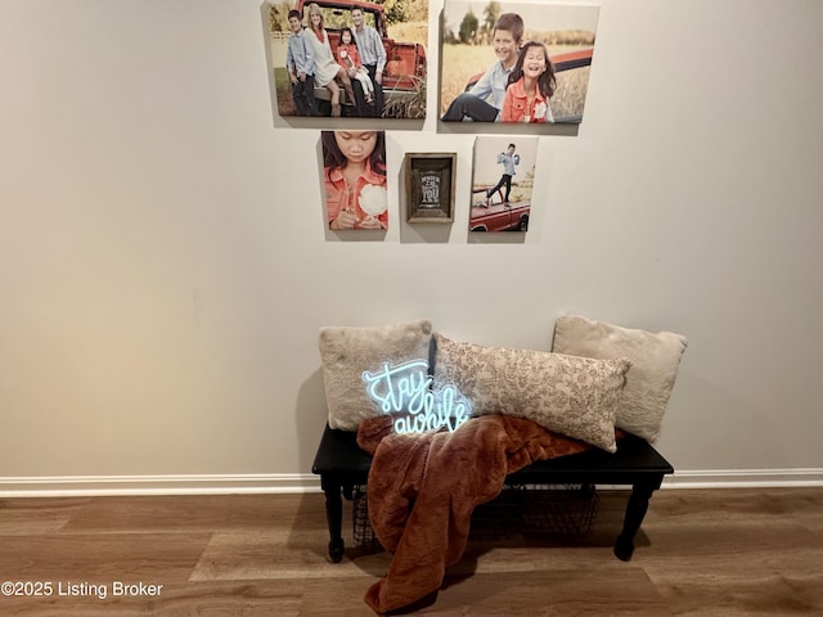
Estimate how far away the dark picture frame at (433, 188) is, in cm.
130.8
